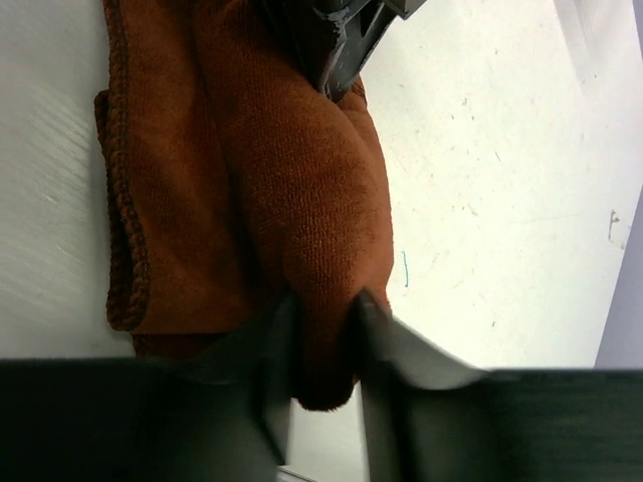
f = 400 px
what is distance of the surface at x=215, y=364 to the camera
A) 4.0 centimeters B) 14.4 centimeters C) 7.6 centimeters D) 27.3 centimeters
C
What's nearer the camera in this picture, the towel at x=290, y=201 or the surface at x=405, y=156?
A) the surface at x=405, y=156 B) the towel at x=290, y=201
B
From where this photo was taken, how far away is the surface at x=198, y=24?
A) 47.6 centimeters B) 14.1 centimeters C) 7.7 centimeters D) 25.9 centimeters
B
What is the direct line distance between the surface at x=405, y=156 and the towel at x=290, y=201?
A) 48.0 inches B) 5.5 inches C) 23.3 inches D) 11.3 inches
B
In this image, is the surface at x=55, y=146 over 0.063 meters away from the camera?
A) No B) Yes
B
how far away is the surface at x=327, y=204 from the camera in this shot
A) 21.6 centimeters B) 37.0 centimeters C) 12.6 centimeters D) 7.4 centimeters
C
